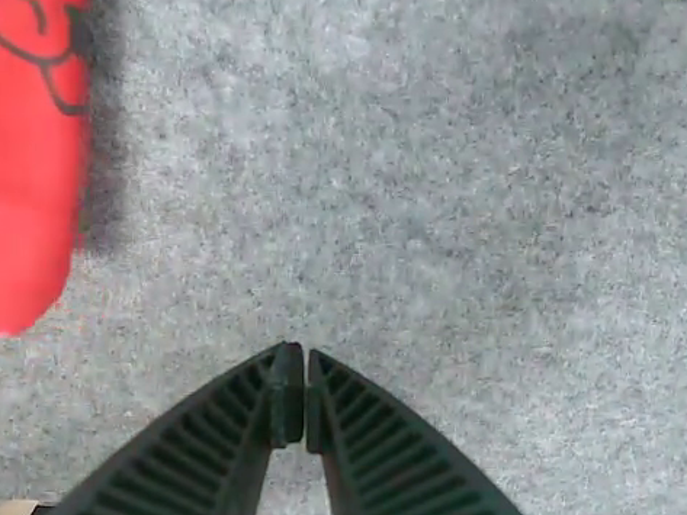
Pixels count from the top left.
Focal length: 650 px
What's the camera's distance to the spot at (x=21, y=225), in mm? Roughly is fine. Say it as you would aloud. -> two hundred nine millimetres
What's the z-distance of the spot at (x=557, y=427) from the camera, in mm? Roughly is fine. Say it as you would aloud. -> two hundred seventy-one millimetres
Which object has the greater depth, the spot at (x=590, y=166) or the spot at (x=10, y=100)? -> the spot at (x=590, y=166)
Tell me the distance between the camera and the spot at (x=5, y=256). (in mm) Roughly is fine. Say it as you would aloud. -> two hundred nine millimetres
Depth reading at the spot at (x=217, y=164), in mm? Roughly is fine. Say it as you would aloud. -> two hundred thirty-three millimetres
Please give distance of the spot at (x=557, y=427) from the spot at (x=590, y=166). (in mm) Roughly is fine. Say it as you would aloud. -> one hundred nine millimetres
